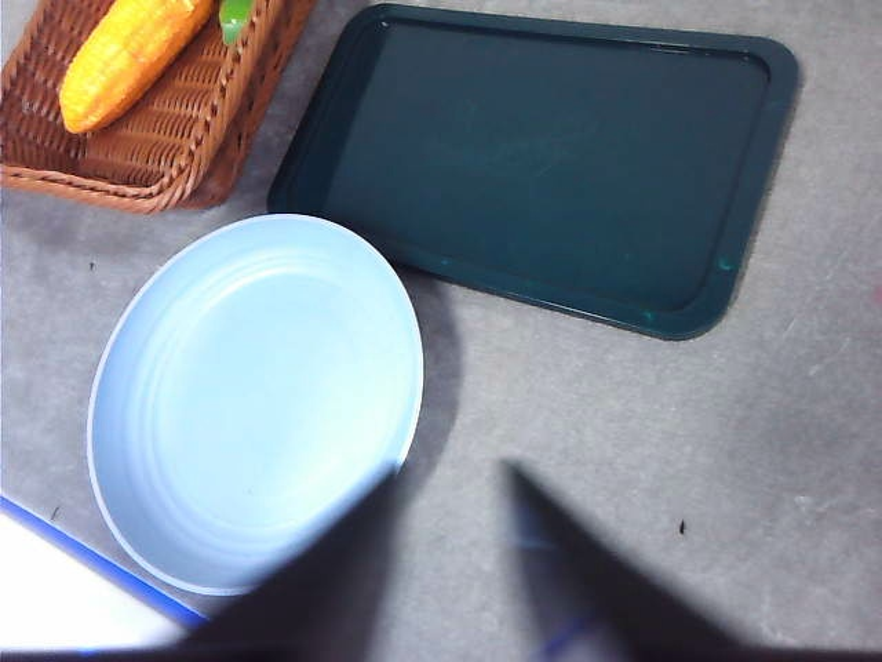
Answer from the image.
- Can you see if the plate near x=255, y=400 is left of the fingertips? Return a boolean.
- True
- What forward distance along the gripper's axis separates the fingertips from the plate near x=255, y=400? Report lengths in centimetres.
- About 20.3 centimetres.
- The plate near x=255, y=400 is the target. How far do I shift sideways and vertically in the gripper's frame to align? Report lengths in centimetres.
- 10.9 centimetres left, 9.0 centimetres down.
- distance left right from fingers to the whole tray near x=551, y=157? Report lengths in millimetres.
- 52 millimetres right.
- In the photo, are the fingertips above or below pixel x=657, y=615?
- Above.
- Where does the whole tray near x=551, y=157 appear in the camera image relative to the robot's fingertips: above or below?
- Above.
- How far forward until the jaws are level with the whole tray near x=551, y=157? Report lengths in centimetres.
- About 23.4 centimetres.
